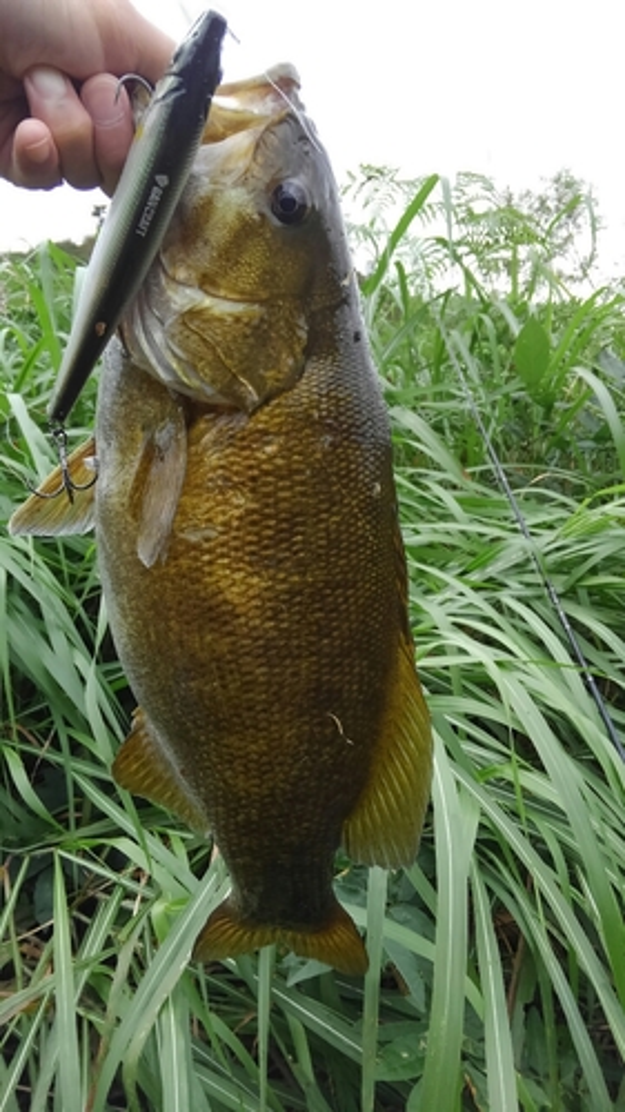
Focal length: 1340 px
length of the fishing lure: 14 cm
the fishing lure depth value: 38 cm
